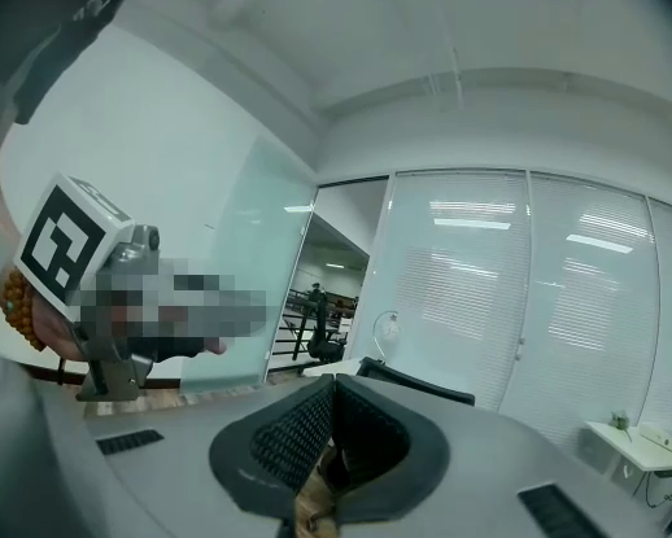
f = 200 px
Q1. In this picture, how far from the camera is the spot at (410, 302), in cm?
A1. Roughly 130.1 cm from the viewpoint.

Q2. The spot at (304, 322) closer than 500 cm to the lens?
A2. yes

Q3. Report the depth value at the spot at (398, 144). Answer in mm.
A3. I'd estimate 1643 mm.

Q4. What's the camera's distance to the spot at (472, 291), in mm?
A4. Estimated at 1072 mm.

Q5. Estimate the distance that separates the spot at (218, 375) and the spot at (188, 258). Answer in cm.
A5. That's roughly 109.8 cm.

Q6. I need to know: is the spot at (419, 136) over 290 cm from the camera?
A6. no

